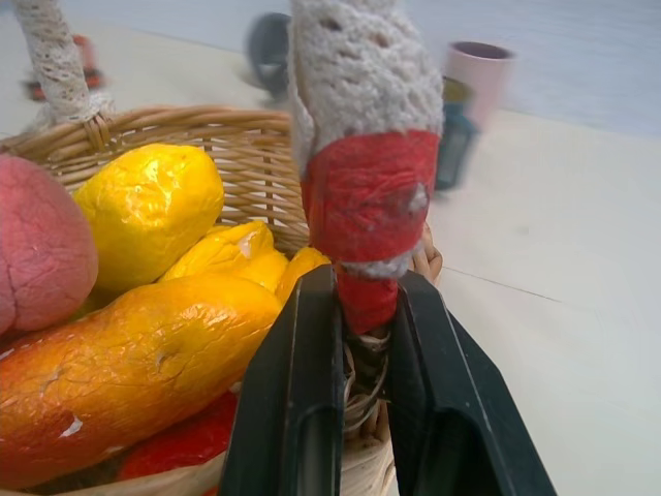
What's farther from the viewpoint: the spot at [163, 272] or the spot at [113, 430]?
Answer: The spot at [163, 272]
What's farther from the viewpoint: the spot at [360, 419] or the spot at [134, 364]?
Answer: The spot at [134, 364]
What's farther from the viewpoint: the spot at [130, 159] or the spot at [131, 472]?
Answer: The spot at [130, 159]
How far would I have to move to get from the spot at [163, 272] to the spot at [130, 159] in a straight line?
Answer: 51 mm
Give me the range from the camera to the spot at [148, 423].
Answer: 123 mm
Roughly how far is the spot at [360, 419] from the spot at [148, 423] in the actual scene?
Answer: 74 mm
